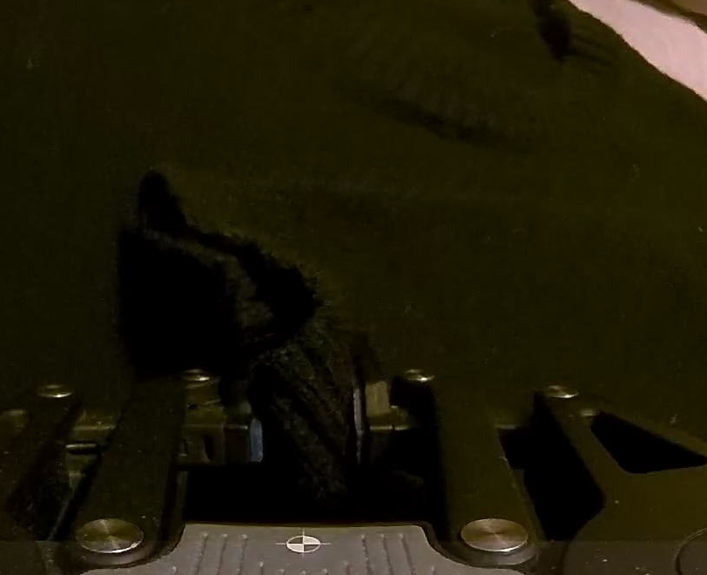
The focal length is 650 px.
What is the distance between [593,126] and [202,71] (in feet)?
0.592

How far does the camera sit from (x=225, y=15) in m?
0.235

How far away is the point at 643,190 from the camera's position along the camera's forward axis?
10.69 inches

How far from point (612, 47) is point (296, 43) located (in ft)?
0.602

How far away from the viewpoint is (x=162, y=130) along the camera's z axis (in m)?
0.196

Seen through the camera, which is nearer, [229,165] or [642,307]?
[229,165]

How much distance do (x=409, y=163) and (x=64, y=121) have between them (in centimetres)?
12.0

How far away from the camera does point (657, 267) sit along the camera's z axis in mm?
249

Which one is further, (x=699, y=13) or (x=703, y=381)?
(x=699, y=13)

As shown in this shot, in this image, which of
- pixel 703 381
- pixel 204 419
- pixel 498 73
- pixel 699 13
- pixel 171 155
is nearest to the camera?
pixel 204 419

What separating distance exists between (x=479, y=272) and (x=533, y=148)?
0.078 metres

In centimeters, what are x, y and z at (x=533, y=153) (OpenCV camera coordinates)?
(7.6, -5.4, 25.9)

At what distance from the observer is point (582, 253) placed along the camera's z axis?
23.7cm

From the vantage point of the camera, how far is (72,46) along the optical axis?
0.198 metres

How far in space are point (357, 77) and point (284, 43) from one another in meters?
0.032

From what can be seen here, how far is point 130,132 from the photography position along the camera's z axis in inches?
7.49

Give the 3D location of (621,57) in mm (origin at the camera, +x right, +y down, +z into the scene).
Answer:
(148, -119, 315)

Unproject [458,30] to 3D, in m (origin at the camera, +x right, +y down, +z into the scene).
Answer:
(0.052, -0.121, 0.290)

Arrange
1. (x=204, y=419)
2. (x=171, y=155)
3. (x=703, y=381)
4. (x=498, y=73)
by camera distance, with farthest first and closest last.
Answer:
(x=498, y=73) → (x=703, y=381) → (x=171, y=155) → (x=204, y=419)

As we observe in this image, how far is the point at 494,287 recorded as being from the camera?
21.4 centimetres

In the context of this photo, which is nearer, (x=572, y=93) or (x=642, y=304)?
(x=642, y=304)

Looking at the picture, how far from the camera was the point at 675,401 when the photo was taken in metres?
0.214

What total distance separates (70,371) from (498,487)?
11.5cm
